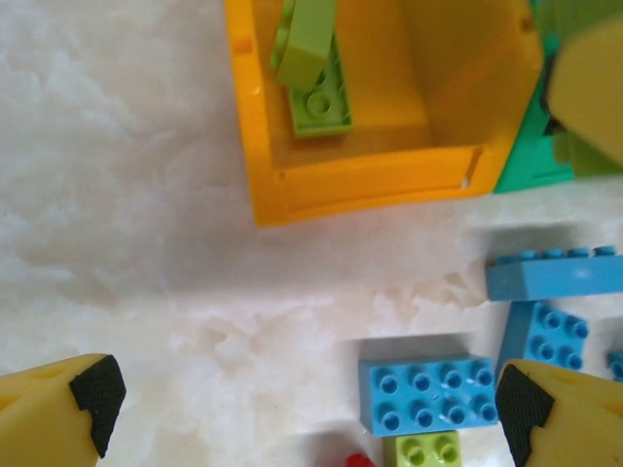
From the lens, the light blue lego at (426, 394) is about 182mm away.
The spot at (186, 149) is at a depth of 204mm.
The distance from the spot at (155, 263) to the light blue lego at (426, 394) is 148mm.
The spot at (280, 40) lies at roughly 175mm from the camera.
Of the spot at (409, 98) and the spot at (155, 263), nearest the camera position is the spot at (155, 263).
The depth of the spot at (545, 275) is 187mm.
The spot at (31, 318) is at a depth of 180mm.
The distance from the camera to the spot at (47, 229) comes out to 188mm.
